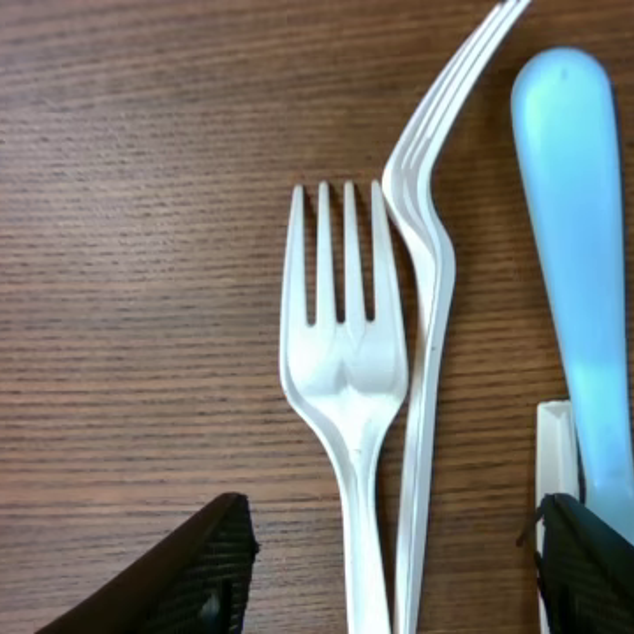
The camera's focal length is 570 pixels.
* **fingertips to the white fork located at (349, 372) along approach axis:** 4 cm
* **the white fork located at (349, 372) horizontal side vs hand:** Left
